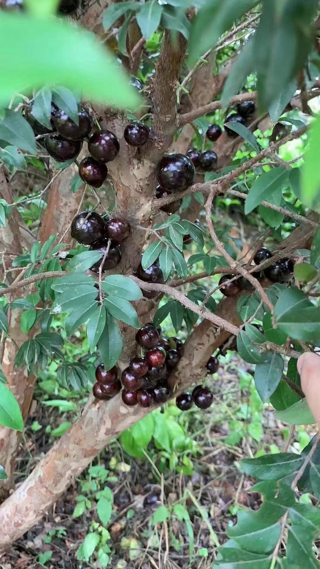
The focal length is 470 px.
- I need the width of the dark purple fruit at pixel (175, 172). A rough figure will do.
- 3 centimeters
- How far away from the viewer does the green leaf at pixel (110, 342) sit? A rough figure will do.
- 32 centimeters
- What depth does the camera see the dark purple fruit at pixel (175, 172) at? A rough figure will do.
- 34 centimeters
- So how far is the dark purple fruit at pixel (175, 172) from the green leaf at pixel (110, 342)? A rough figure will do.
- 13 centimeters
